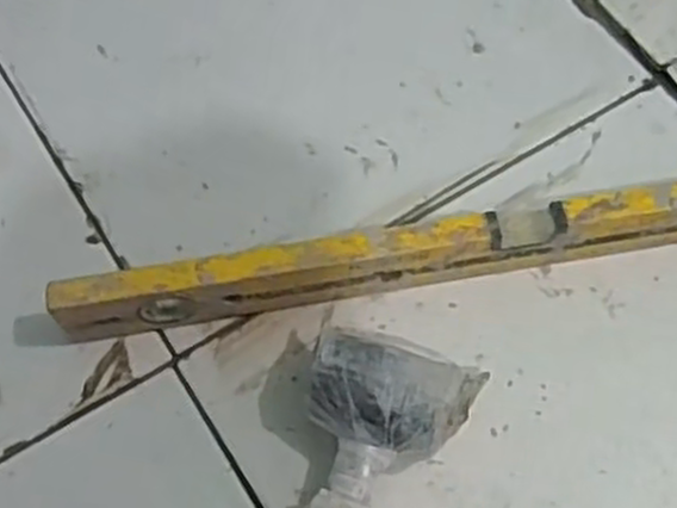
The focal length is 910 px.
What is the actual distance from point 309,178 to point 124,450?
222 millimetres

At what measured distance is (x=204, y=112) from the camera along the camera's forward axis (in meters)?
0.671

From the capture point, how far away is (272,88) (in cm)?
67.7

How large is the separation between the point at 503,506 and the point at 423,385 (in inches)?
3.73

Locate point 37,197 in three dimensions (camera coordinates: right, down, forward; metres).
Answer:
(-0.207, -0.038, 0.645)

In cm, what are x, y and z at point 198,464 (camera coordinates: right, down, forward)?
(-8.5, 12.9, 55.3)

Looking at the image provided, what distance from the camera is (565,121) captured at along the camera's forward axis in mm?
661

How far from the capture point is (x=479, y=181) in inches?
25.26

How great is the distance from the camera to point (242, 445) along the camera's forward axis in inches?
21.93

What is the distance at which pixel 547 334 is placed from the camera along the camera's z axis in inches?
22.91

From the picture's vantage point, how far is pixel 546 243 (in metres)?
0.572

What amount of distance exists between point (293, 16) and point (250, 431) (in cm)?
32.7

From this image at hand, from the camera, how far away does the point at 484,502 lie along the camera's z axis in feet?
1.745

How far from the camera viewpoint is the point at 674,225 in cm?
57.3

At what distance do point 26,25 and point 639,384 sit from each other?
522 millimetres

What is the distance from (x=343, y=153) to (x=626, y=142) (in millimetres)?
202

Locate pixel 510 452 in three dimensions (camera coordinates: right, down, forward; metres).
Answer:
(0.105, 0.121, 0.545)

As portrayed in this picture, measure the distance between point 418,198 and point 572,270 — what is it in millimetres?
117
